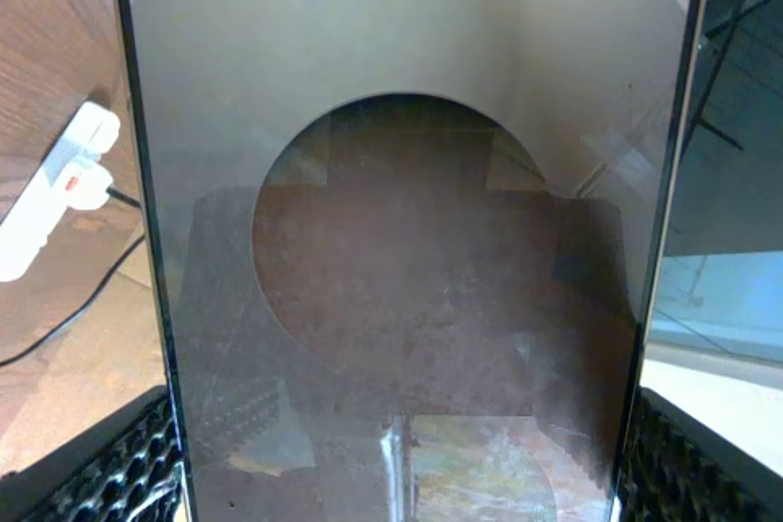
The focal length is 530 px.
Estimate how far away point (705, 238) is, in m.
2.033
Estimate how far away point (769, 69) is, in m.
1.827
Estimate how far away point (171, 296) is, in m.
0.085
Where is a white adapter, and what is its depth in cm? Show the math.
Pixel: (70, 181)
Edges: (8, 280), (116, 118)
Apparent size = √((116 − 8)² + (280 − 118)²) = 195 px
True size ≈ 21.0 cm
Depth = focal length × true size / apparent size = 530 × 21.0 / 195 = 57.1 cm
